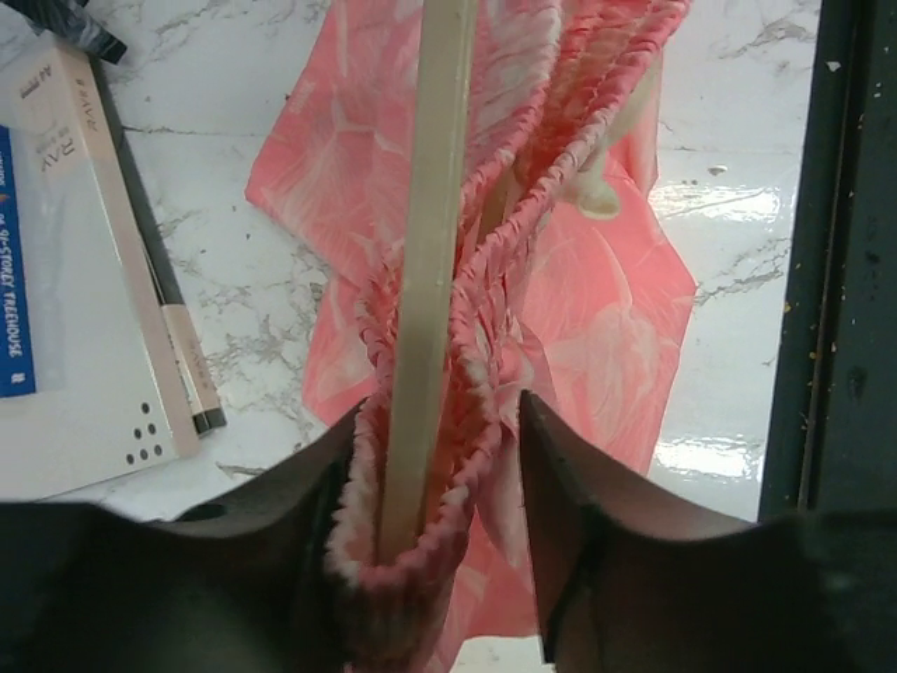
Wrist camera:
I need to center on the blue booklet. Shift left or right?
left
